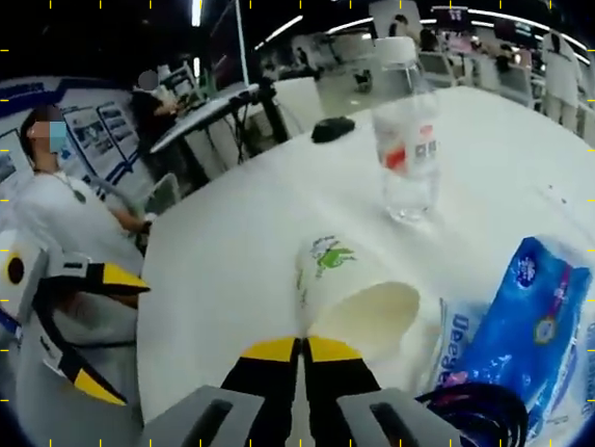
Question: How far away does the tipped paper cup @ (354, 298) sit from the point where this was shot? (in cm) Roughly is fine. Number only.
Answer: 10

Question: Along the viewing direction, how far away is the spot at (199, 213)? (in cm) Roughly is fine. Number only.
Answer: 37

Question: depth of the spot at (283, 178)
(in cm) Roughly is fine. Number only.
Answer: 36

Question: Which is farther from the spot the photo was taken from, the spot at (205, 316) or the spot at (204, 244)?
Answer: spot at (204, 244)

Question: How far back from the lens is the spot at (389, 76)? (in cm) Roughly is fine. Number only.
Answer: 13

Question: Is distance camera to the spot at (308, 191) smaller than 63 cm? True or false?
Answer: true

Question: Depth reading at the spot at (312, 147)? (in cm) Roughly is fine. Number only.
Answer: 42

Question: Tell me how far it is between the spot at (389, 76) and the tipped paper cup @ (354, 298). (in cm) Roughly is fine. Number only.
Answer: 16

